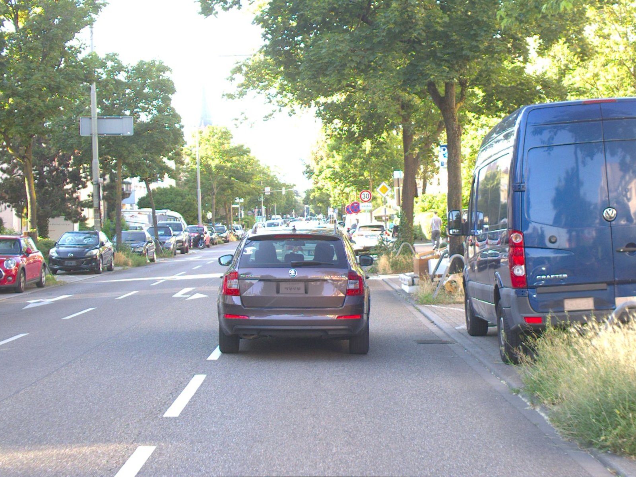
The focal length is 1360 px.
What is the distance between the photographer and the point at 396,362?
1511 cm

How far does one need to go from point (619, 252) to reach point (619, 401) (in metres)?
4.23

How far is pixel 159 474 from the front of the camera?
8266 millimetres

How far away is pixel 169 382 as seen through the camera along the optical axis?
13079 millimetres

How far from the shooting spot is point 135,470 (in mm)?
8315

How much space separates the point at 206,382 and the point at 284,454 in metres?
4.15

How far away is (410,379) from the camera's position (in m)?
13.4

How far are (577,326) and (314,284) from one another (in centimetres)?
322

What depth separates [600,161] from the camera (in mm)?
13160

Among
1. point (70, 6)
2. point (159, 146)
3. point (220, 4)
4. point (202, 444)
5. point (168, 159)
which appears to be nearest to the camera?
point (202, 444)

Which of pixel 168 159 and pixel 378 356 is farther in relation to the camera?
pixel 168 159

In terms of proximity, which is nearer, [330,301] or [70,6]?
[330,301]

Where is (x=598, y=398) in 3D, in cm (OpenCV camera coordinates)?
(192, 109, 931)

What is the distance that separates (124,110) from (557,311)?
4358 cm

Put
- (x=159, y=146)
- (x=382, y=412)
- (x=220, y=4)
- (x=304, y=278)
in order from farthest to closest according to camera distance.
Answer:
(x=159, y=146) → (x=220, y=4) → (x=304, y=278) → (x=382, y=412)

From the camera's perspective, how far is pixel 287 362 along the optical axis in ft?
48.9

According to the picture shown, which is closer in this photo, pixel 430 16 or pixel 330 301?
pixel 330 301

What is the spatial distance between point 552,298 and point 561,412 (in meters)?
3.53

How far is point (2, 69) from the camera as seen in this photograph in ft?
81.5

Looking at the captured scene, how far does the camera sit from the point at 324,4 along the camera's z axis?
25.1 m

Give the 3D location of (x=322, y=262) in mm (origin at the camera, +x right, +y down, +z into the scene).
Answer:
(52, 254, 14661)

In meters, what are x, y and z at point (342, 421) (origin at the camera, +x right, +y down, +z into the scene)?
(0.19, 1.41, 10.57)

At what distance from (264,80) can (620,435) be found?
30907 mm
